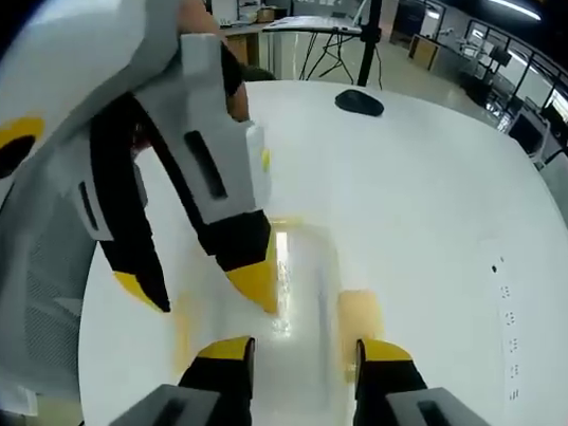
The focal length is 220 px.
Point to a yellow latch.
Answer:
(359, 316)

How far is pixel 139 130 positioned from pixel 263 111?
1.154ft

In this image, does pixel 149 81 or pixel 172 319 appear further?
pixel 172 319

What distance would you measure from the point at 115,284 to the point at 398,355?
29.9 cm

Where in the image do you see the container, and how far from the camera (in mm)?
[305, 299], 207 mm

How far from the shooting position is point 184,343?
0.180 metres

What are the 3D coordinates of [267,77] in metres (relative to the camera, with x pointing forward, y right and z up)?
(0.889, -0.088, 0.625)

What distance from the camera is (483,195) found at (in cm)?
29.2

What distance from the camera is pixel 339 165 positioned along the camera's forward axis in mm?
313

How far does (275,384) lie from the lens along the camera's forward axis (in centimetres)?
16.0

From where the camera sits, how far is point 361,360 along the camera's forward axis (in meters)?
0.077

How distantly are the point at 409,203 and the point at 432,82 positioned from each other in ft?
13.105

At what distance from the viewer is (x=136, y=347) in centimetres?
17.2

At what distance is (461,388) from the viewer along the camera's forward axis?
0.424 feet

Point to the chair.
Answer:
(24,278)

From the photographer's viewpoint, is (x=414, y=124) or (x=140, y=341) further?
(x=414, y=124)

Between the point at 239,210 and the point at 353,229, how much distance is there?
0.198m

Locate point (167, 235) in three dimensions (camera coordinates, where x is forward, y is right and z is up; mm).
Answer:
(251, -146, -25)

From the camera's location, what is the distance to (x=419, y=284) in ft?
0.687
